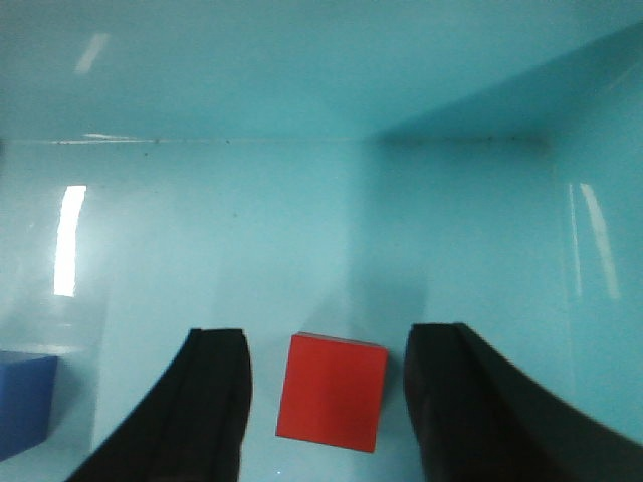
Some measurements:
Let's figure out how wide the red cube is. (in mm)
32 millimeters
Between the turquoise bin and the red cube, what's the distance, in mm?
103 millimeters
